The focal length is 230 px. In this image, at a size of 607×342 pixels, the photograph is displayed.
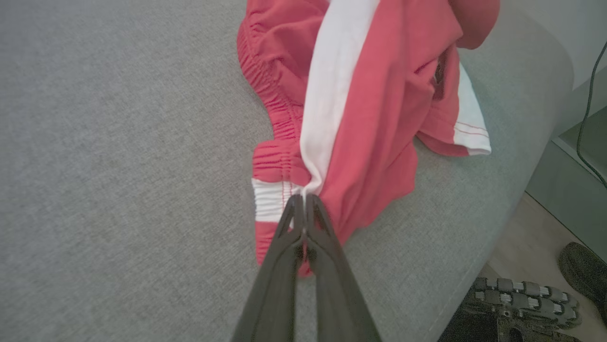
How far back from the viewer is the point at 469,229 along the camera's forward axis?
17.1 cm

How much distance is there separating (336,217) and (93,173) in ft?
0.42

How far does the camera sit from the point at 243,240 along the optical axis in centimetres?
12.3

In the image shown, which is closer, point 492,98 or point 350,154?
point 350,154

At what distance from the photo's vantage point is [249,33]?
0.14 meters

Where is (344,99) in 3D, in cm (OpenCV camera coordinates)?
(1.9, -3.7, 10.5)

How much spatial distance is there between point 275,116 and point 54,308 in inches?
5.69

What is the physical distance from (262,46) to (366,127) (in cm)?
8.0

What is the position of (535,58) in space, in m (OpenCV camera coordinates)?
(0.326, -0.174, 0.307)

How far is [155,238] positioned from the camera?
113mm

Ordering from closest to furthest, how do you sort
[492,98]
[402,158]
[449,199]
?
[402,158] → [449,199] → [492,98]

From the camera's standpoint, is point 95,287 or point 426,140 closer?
point 95,287

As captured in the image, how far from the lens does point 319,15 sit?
147 millimetres

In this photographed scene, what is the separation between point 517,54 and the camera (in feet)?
0.96

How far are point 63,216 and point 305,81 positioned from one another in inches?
5.72

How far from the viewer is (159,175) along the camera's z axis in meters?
0.13

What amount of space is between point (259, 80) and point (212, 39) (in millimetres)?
72

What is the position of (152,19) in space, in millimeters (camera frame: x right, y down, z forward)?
(-120, -129, 178)

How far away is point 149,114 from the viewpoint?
0.14 m

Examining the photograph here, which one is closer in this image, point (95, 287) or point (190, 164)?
point (95, 287)

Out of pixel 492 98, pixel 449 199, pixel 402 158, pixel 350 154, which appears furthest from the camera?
pixel 492 98

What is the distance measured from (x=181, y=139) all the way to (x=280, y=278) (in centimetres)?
11.0

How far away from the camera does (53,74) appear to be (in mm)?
140
